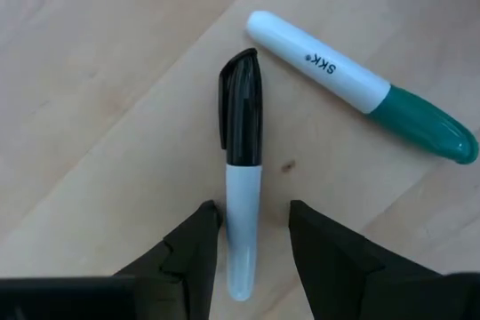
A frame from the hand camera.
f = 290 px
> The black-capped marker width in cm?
About 1.1 centimetres.
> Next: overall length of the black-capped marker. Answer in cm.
About 8.5 centimetres.
